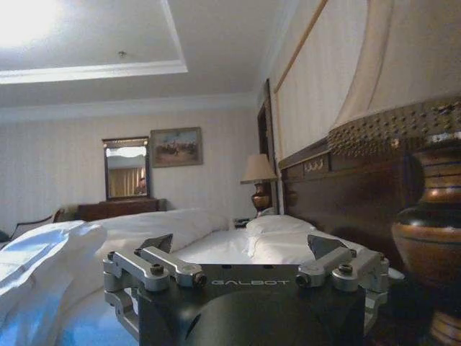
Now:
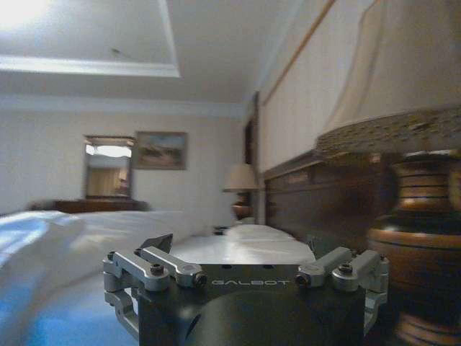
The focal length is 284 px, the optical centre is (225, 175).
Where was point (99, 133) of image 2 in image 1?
[116, 136]
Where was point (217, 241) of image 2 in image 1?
[237, 235]
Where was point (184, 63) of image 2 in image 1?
[192, 57]
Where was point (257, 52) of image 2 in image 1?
[264, 38]
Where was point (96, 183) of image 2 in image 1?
[118, 184]
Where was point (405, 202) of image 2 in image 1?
[430, 193]
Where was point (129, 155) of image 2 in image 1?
[145, 154]
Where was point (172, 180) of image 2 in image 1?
[190, 176]
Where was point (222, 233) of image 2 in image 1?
[245, 226]
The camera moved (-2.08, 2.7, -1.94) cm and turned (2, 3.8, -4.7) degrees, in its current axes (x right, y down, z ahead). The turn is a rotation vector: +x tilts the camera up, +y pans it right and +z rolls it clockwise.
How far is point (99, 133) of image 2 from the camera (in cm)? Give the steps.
In image 1: (116, 136)
Lens distortion: small
Corrected for the turn = (116, 136) rotated by (-2, -3.8, 4.7) degrees = (98, 135)
Parallax in y = 135 - 133 = 2 px, too small to triangulate
Depth ≈ 442.2 cm
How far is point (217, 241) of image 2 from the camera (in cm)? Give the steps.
In image 1: (237, 235)
Lens distortion: small
Corrected for the turn = (237, 235) rotated by (-2, -3.8, 4.7) degrees = (213, 245)
Parallax in x = 213 - 217 = -4 px, too small to triangulate
Depth ≈ 226.2 cm
